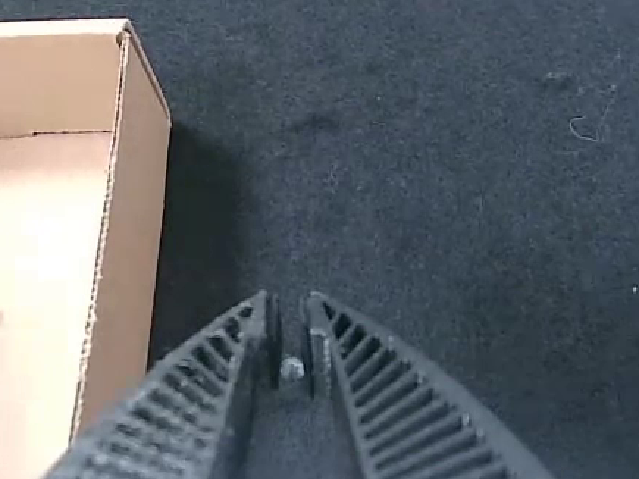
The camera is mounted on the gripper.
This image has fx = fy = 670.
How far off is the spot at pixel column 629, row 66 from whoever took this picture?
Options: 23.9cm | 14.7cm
23.9cm

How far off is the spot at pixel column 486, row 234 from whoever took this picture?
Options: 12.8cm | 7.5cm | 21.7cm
21.7cm

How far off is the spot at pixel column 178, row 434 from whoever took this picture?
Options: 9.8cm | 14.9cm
9.8cm

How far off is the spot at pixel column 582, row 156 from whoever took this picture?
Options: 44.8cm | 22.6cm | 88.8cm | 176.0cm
22.6cm

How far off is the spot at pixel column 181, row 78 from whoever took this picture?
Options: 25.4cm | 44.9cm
25.4cm

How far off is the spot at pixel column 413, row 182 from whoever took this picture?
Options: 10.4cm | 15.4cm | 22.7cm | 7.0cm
22.7cm

